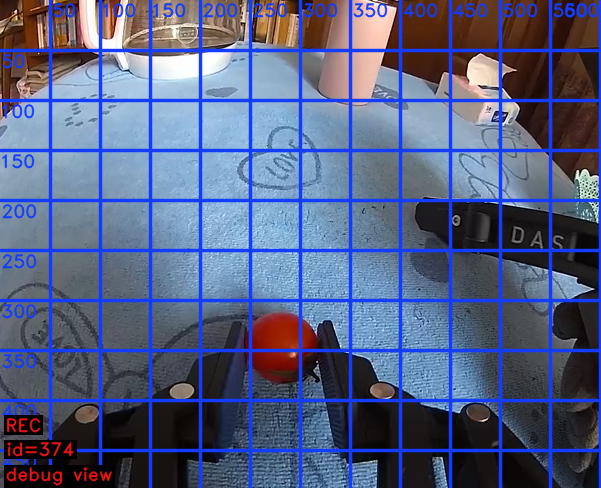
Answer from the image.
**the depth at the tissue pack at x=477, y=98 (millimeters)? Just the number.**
373

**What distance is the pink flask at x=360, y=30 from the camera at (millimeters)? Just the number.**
268

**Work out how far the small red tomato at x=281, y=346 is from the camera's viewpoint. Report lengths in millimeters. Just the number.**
106

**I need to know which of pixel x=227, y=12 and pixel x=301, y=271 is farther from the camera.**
pixel x=227, y=12

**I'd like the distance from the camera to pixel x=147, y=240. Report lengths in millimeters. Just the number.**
156

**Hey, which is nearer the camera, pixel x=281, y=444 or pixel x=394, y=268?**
pixel x=281, y=444

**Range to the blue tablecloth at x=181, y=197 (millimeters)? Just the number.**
181

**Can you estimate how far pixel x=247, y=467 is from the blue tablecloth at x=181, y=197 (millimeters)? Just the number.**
149

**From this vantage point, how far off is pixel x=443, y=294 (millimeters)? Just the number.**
173

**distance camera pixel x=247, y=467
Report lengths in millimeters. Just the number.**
95

